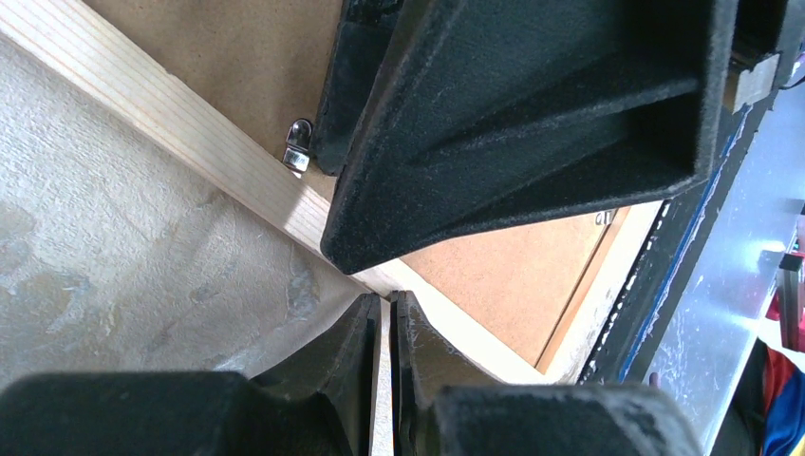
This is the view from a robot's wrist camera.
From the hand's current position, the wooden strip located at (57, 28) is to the left.
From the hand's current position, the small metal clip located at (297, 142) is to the left.
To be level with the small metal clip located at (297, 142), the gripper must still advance 0.02 meters.
